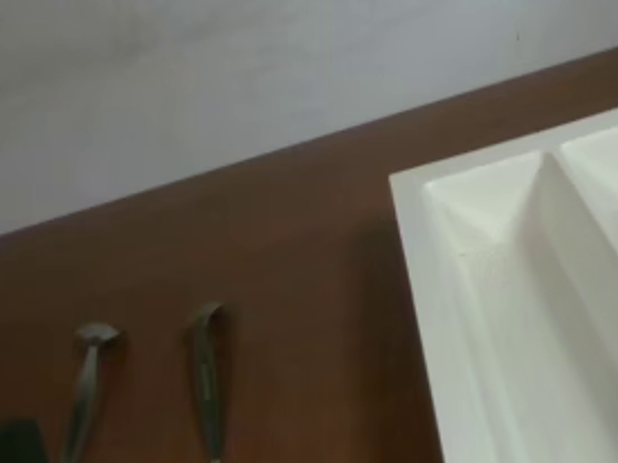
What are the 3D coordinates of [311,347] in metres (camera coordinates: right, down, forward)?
(0.003, 0.064, 0.414)

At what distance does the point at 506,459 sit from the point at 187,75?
430 millimetres

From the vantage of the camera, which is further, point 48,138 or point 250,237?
point 48,138

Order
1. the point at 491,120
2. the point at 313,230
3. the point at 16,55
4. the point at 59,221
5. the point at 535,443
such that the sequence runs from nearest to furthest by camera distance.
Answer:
the point at 535,443, the point at 313,230, the point at 491,120, the point at 16,55, the point at 59,221

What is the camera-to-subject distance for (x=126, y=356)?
1.534ft

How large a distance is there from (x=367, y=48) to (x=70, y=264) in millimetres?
294

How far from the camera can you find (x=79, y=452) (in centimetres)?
40.9

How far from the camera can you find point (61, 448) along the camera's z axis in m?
0.42

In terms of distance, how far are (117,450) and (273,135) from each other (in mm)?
323

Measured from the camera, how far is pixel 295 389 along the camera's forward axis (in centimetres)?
39.0

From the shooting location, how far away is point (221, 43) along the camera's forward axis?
60.6 centimetres

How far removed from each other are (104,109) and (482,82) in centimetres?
32.3

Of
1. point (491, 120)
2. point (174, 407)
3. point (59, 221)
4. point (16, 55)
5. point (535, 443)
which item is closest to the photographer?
point (535, 443)

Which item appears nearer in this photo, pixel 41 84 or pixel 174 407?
pixel 174 407

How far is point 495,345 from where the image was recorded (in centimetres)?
36.6

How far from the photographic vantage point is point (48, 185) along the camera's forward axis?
2.213ft

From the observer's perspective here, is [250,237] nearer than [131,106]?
Yes

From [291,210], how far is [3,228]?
29.7 cm

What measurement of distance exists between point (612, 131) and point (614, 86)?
17.7 centimetres

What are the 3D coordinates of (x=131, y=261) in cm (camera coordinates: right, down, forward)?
(-13.1, 2.2, 57.1)

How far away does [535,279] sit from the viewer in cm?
39.5

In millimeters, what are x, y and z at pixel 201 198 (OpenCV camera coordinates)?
(-87, -28, 623)

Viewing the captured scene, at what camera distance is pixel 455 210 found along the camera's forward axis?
1.353 feet
